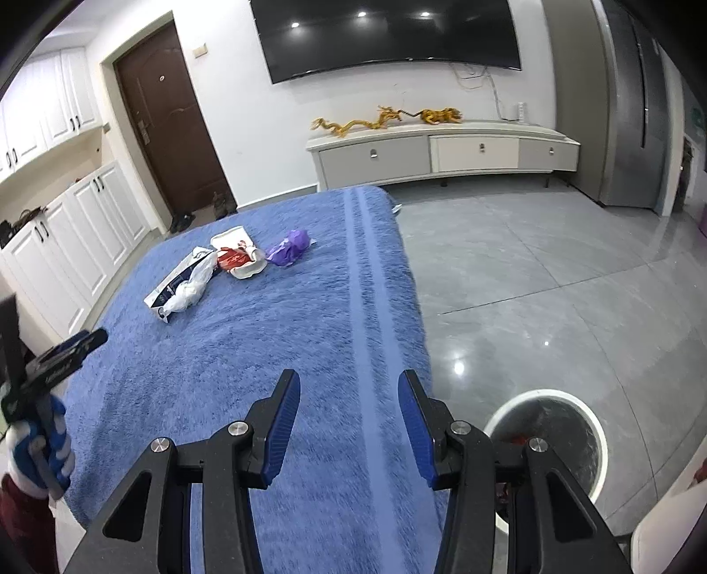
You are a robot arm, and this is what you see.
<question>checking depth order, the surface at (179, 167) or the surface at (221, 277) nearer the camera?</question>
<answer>The surface at (221, 277)</answer>
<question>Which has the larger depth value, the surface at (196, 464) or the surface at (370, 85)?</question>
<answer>The surface at (370, 85)</answer>
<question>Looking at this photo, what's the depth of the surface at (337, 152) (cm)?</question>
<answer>122.7 cm</answer>
